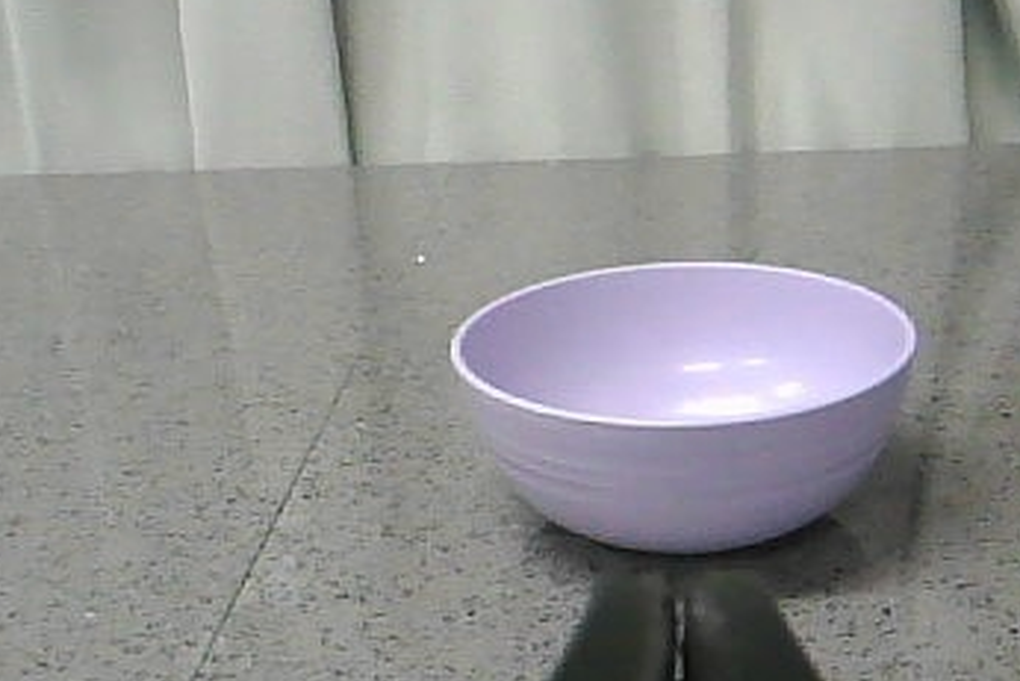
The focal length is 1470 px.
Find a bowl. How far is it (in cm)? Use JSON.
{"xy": [797, 361], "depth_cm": 46.9}
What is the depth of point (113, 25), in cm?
87.8
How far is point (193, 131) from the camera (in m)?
0.90
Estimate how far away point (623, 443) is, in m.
0.37
